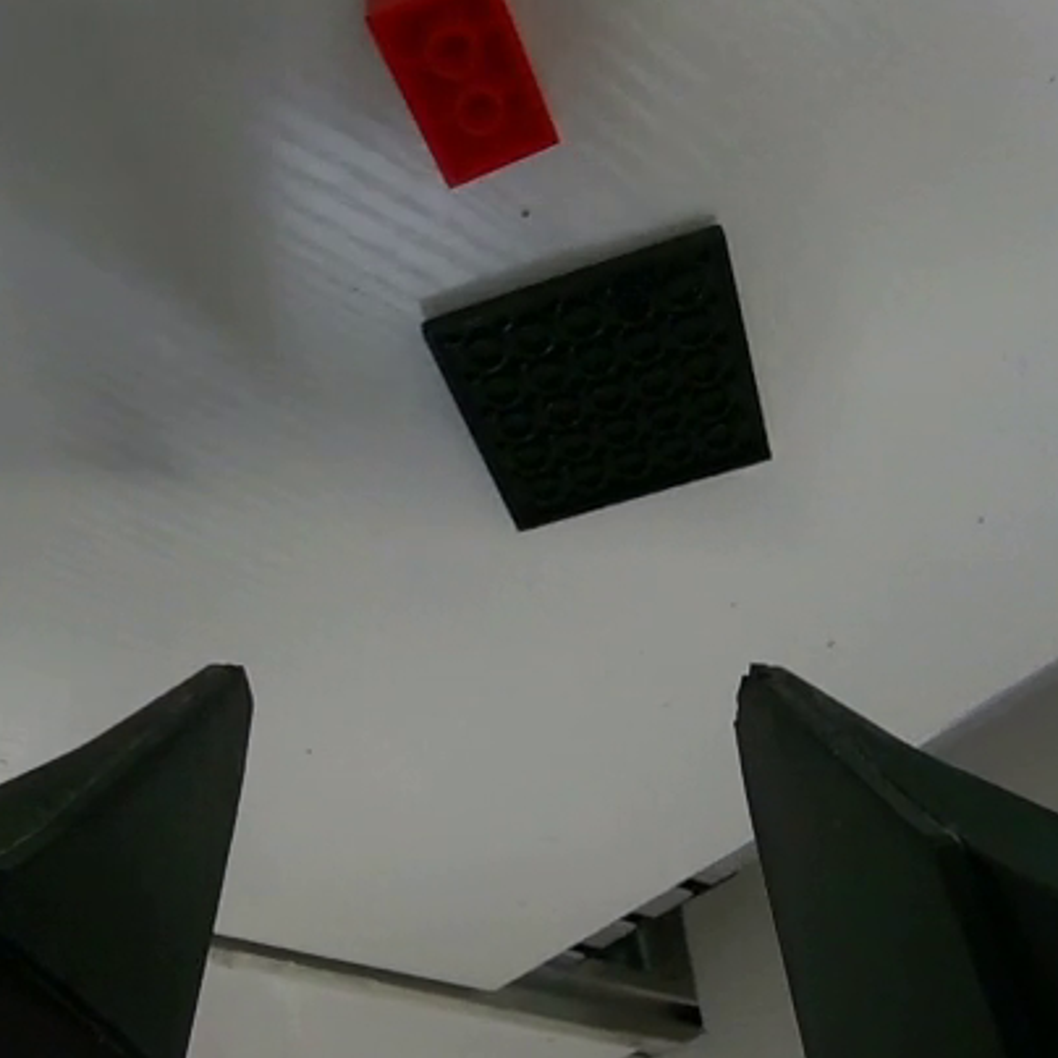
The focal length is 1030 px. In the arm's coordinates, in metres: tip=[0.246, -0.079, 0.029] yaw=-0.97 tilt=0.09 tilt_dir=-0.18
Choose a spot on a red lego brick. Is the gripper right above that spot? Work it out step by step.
Red lego brick: at (441, 22)
Where the gripper would land: (473, 466)
Offset right in the image: about -0.002 m
Offset up in the image: about 0.078 m
Image right, in the arm's axes = (cos(yaw), sin(yaw)) = (cos(-0.97), sin(-0.97)) = (0.565, -0.825)
Image up, in the arm's axes = (-sin(yaw), cos(yaw)) = (0.825, 0.565)
Move = offset right * image right + offset up * image up = -0.002 * (0.565, -0.825) + 0.078 * (0.825, 0.565) = (0.063, 0.046) m
New position = tip + move = (0.246, -0.079) + (0.063, 0.046) = (0.309, -0.033) m
Distance to move = sqrt(0.063^2 + 0.046^2) = 0.078 m
Lined up (within 0.02 m)? 0.078 >= 0.02, so no
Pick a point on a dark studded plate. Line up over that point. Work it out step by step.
Dark studded plate: at (603, 386)
Where the gripper would land: (473, 466)
Offset right in the image: about 0.022 m
Offset up in the image: about 0.018 m
Image right, in the arm's axes = (cos(yaw), sin(yaw)) = (cos(-0.97), sin(-0.97)) = (0.565, -0.825)
Image up, in the arm's axes = (-sin(yaw), cos(yaw)) = (0.825, 0.565)
Move = offset right * image right + offset up * image up = 0.022 * (0.565, -0.825) + 0.018 * (0.825, 0.565) = (0.027, -0.008) m
New position = tip + move = (0.246, -0.079) + (0.027, -0.008) = (0.273, -0.087) m
Distance to move = sqrt(0.027^2 + (-0.008)^2) = 0.028 m
Lined up already (within 0.02 m)? 0.028 >= 0.02, so no
